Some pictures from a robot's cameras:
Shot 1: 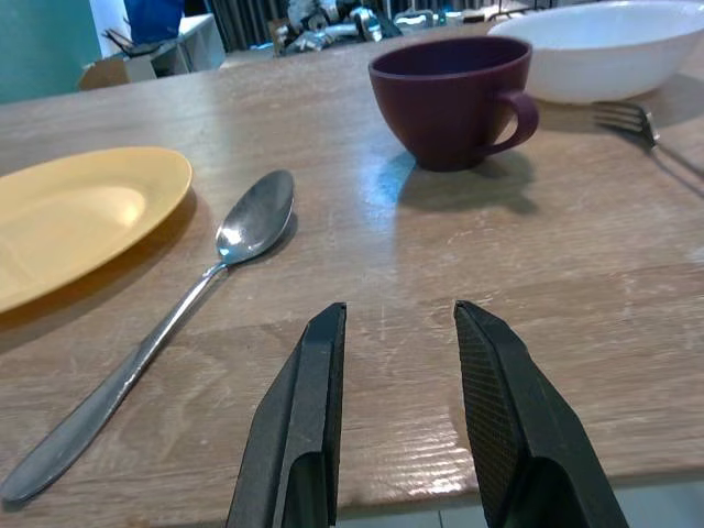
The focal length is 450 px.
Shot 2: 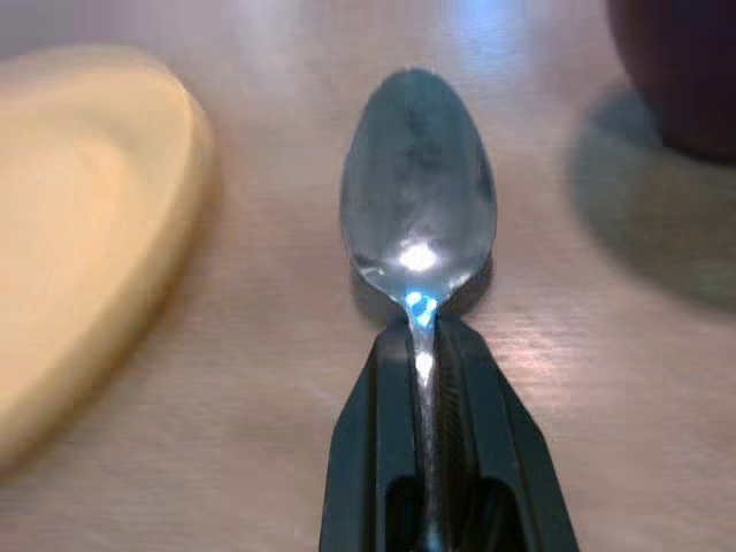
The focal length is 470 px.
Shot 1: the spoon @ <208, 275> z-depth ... 22.0 cm.
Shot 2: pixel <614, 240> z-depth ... 11.5 cm.
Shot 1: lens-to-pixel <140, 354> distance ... 18.4 cm.
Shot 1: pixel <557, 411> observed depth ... 7.1 cm.
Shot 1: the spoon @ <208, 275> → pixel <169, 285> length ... 2.2 cm.
